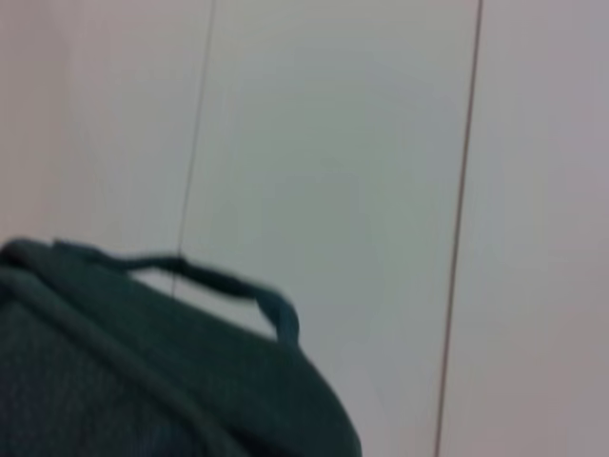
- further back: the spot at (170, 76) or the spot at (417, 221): the spot at (170, 76)
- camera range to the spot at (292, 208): 60.7cm
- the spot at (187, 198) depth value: 70.7cm
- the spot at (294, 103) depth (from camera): 62.1cm
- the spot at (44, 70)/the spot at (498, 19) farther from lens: the spot at (44, 70)
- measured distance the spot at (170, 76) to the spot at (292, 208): 27.6cm
